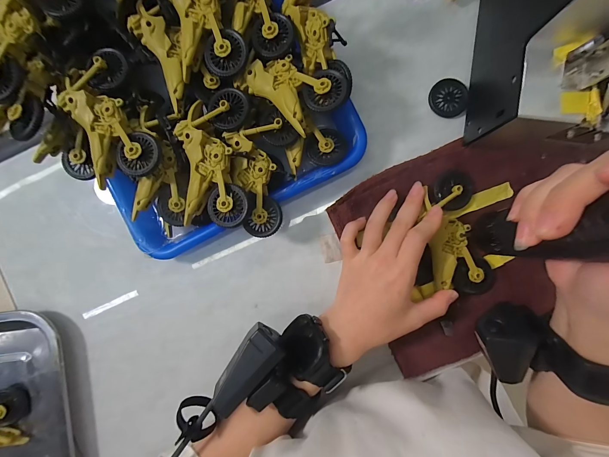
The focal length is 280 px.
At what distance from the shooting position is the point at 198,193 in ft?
0.777

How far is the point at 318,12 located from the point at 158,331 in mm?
342

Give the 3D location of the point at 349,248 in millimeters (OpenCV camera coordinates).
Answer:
(43, 20, 269)

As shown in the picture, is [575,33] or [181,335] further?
[181,335]

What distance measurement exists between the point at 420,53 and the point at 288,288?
0.918 feet

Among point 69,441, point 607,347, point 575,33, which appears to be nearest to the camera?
point 607,347

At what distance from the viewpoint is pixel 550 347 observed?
7.90 inches

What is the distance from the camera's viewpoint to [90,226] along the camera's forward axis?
303 mm

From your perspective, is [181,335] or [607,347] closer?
[607,347]

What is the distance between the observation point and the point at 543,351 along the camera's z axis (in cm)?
20.5

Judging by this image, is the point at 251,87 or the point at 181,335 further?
the point at 181,335

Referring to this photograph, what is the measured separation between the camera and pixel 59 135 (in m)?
0.257

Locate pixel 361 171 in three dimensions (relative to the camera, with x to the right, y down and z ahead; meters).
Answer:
(0.060, -0.060, 0.291)

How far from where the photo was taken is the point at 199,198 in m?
0.238

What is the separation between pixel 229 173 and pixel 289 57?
114 millimetres

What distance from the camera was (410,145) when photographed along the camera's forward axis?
288mm

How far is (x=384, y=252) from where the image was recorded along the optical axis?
0.249 m

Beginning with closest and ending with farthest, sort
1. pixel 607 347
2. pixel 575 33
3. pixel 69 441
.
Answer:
1. pixel 607 347
2. pixel 575 33
3. pixel 69 441

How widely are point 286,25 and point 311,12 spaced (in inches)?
0.91

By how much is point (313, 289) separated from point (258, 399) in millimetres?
113

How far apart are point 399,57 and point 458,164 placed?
128mm

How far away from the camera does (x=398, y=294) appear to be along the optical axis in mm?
237

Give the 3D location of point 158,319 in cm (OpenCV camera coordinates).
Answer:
(-15.8, 9.8, 30.1)
